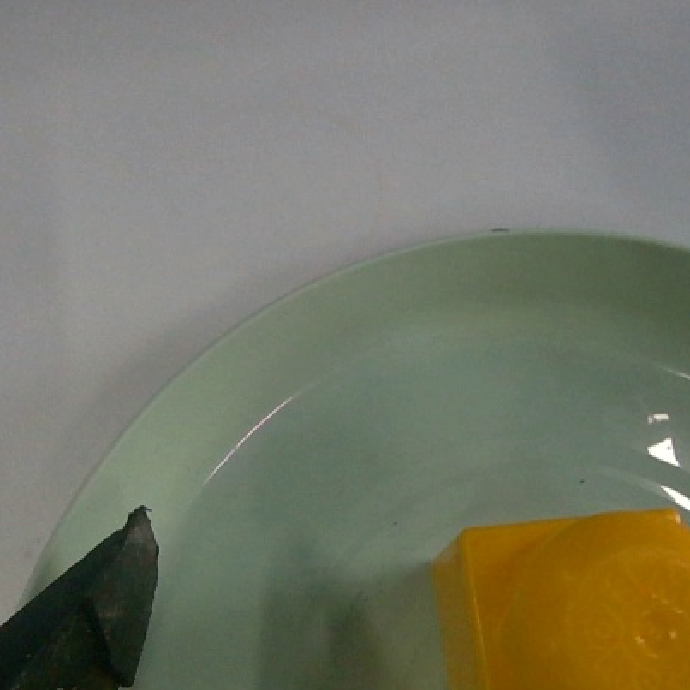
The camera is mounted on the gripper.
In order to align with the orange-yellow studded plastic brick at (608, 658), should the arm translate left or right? right
